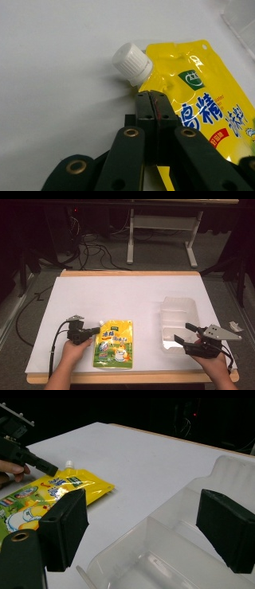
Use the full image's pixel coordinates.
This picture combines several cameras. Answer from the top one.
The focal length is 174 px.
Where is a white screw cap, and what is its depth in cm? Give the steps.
Location: (131, 63)
Edge pixels: (118, 49), (147, 78)
Size in the image = sqrt((147 - 118)**2 + (78 - 49)**2) = 41 px
True size ~ 2.4 cm
Depth = focal length * true size / size in the image = 174 * 2.4 / 41 = 10.2 cm
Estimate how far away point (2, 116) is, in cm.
8.7
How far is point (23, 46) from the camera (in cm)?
10.9
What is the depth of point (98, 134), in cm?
10.6
